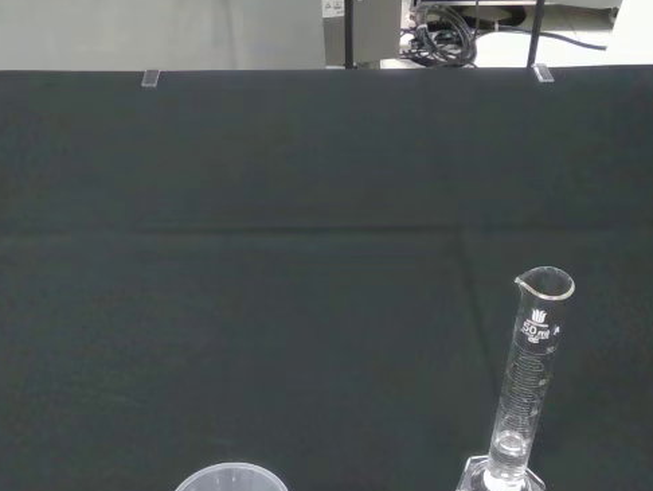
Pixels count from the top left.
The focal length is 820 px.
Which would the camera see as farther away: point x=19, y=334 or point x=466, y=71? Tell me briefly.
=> The farther one is point x=466, y=71.
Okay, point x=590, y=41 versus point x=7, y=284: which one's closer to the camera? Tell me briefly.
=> Point x=7, y=284.
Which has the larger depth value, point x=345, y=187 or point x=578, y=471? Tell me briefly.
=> Point x=345, y=187 is further.
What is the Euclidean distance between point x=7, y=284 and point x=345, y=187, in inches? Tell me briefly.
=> The distance is about 13.5 in.
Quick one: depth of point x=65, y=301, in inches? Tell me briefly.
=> Somewhere near 28.6 in.
